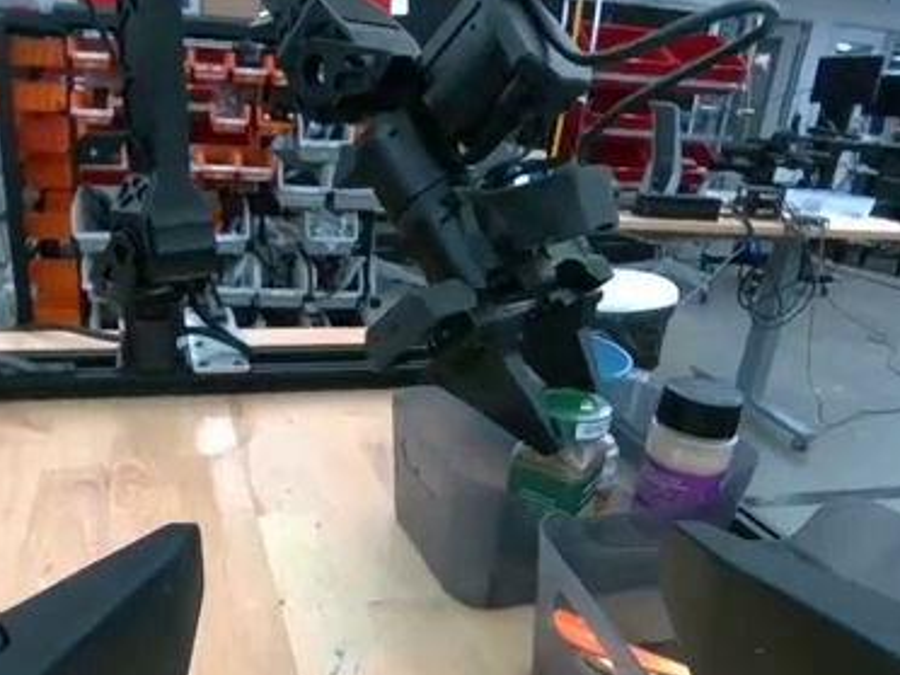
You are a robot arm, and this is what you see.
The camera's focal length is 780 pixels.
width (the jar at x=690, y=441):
4.7 cm.
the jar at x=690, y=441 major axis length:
7.5 cm.
